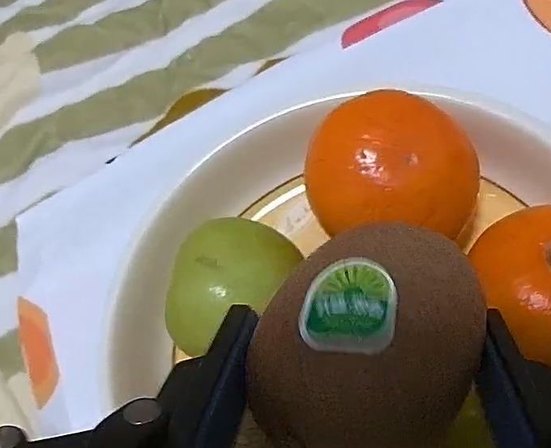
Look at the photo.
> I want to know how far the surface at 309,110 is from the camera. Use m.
0.196 meters
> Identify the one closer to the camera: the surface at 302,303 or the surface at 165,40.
the surface at 302,303
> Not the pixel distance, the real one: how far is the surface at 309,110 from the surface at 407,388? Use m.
0.135 meters
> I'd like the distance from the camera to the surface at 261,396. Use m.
0.095 meters
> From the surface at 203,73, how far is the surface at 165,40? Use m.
0.094 meters
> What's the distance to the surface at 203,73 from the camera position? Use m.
0.542 meters
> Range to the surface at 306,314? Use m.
0.092 meters
